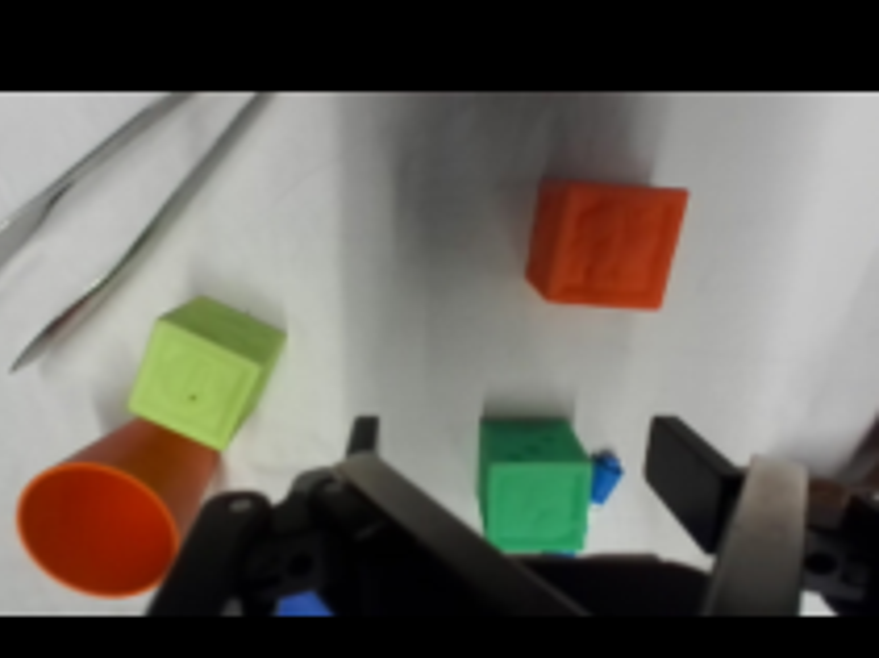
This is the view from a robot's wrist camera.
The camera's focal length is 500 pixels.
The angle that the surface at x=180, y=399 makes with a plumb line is 85°.
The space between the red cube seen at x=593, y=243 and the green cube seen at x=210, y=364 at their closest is 13.5 cm.
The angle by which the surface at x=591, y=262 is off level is 5°.
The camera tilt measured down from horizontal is 76°.
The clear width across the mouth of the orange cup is 7.2 cm.
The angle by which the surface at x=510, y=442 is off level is 87°.
